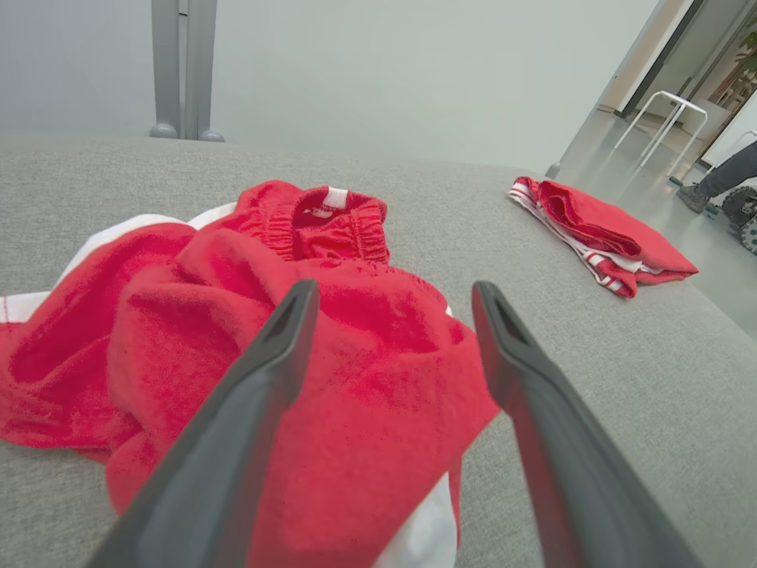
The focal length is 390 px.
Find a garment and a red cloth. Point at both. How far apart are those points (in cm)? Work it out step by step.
Garment: at (97, 357), depth ≈ 15.6 cm
Red cloth: at (623, 249), depth ≈ 37.3 cm
Gap across the image ≈ 35.9 cm
Depth gap = 37.3 − 15.6 = 21.7 cm
Straight-line distance = √(gap across the image² + depth gap²) = √(35.9² + 21.7²) = 41.9 cm
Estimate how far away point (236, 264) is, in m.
0.139
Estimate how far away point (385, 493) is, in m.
0.107
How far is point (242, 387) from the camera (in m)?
0.071
